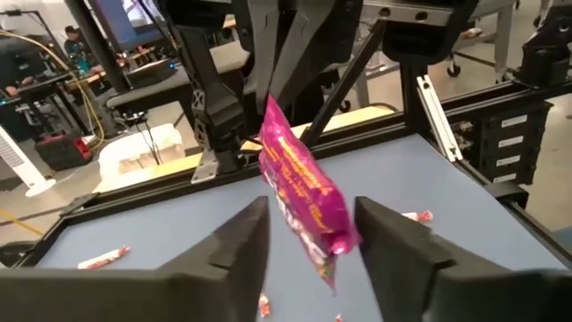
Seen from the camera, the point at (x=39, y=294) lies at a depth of 0.04 meters.
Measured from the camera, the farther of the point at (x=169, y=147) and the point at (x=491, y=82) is the point at (x=491, y=82).
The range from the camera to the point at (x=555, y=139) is 1.60 meters.
